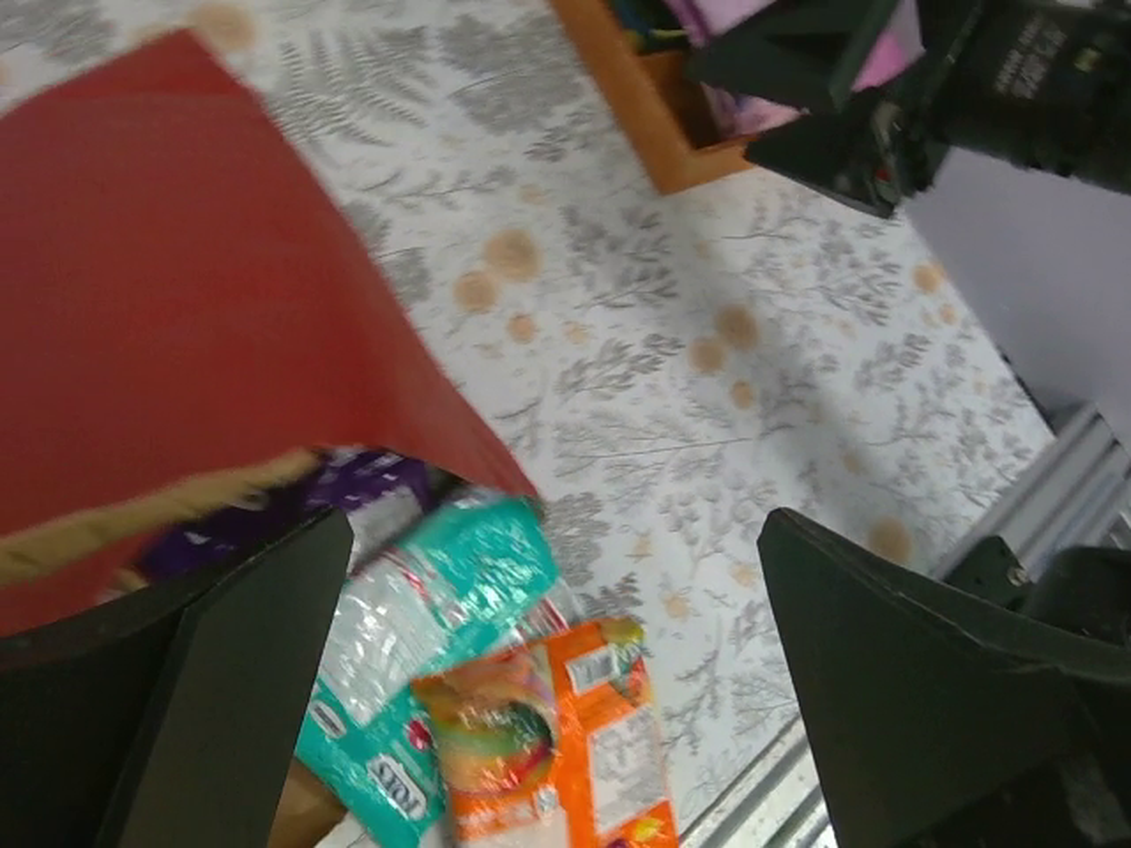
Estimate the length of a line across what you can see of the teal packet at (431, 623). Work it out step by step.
Real size ~ 17.0 cm
Endpoints: (350, 810), (489, 493)
Size in the image = sqrt((489 - 350)**2 + (810 - 493)**2) = 346 px
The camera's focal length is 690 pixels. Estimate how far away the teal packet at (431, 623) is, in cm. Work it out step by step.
Depth = focal length * real size / size in the image = 690 * 17.0 / 346 = 33.9 cm
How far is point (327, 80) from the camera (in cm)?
46.3
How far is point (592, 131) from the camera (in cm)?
53.2
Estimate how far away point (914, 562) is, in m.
0.53
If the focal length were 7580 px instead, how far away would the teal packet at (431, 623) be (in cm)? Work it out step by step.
Depth = focal length * real size / size in the image = 7580 * 17.0 / 346 = 372.4 cm
